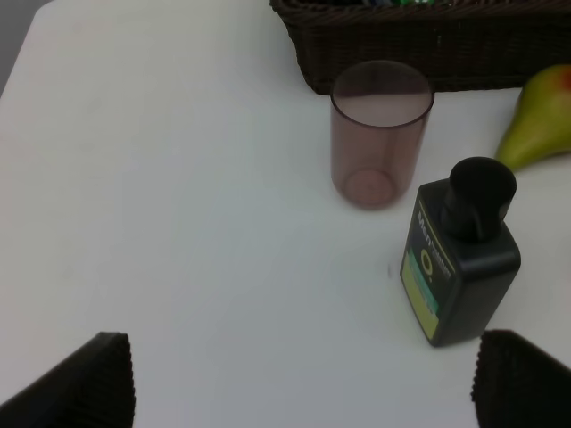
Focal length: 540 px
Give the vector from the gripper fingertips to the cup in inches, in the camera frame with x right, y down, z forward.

(2.1, -3.2, 8.4)

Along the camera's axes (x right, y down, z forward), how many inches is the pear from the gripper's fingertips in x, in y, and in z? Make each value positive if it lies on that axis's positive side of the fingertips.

(7.0, -4.0, 10.8)

